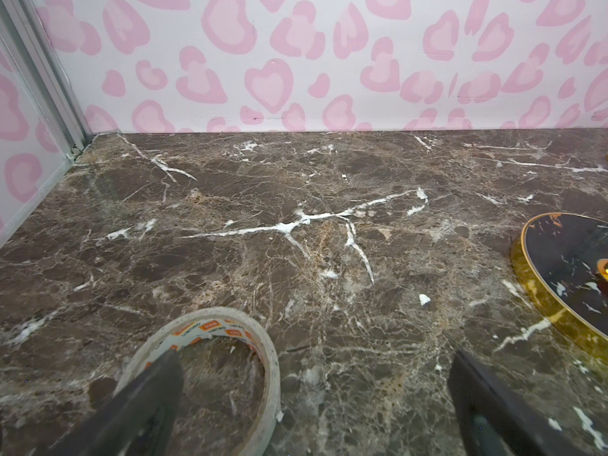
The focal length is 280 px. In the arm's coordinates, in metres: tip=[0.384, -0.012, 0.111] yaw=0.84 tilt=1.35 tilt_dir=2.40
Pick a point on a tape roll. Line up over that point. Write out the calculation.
Tape roll: pixel (266, 346)
Where the gripper would land: (299, 451)
Offset right in the picture ≈ -0.023 m
Offset up in the picture ≈ 0.045 m
Picture right, in the arm's axes = (cos(yaw), sin(yaw)) = (cos(0.84), sin(0.84)) = (0.667, 0.745)
Picture up, in the arm's axes = (-sin(yaw), cos(yaw)) = (-0.745, 0.667)
Move = offset right × picture right + offset up × picture up = -0.023 × (0.667, 0.745) + 0.045 × (-0.745, 0.667) = (-0.049, 0.013) m
Target = tip + move = (0.384, -0.012) + (-0.049, 0.013) = (0.335, 0.001) m
Length of the move = √((-0.049)² + 0.013²) = 0.051 m
Lined up before moving (within 0.02 m)? 0.051 ≥ 0.02, so no
